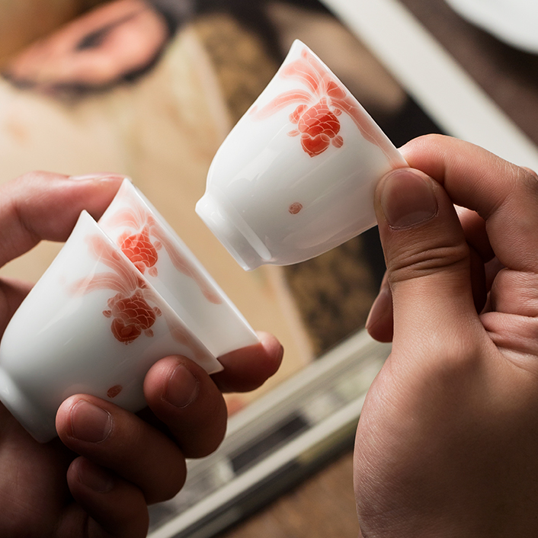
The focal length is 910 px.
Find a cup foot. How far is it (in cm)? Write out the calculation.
Position in the image: (232, 232)
Edges: (201, 197), (261, 264)
Apparent size = √((261 - 201)² + (264 - 197)²) = 90 px
Physical size ≈ 2.3 cm
Distance from the camera = focal length · physical size / apparent size = 910 · 2.3 / 90 = 23.3 cm
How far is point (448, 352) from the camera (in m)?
0.228
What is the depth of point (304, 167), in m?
0.222
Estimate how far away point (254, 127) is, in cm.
22.9
